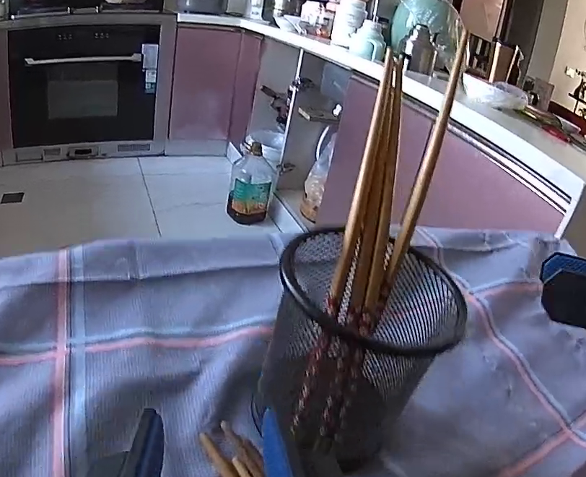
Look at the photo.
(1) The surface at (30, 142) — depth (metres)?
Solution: 1.985
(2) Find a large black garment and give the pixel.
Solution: no large black garment in this image
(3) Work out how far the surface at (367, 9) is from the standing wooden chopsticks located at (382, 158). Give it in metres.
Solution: 1.701
